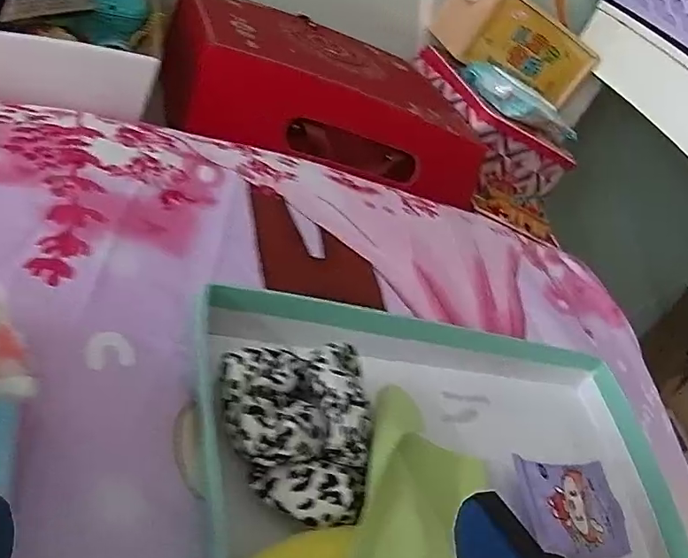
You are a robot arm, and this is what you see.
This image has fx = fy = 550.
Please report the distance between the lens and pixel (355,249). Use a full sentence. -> The distance from the camera to pixel (355,249) comes out to 35.4 cm.
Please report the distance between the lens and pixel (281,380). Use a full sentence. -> The distance from the camera to pixel (281,380) comes out to 20.1 cm.
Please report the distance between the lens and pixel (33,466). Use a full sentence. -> The distance from the camera to pixel (33,466) comes out to 15.5 cm.
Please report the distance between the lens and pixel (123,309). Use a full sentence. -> The distance from the camera to pixel (123,309) comes out to 22.7 cm.
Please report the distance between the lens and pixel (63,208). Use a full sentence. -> The distance from the camera to pixel (63,208) comes out to 25.4 cm.
